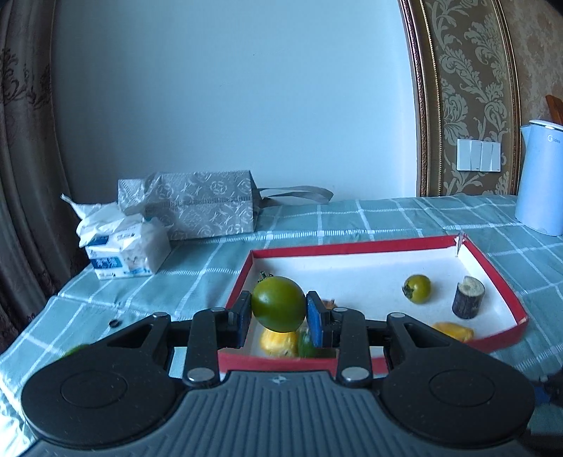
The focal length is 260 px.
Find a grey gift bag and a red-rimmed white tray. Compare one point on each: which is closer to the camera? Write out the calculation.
Grey gift bag: at (196, 205), depth ≈ 49.3 cm
Red-rimmed white tray: at (364, 276), depth ≈ 33.0 cm
Comparison: 33.0 < 49.3
Closer: red-rimmed white tray
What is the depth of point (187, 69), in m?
0.645
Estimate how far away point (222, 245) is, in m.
0.466
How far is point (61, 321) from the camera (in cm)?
29.2
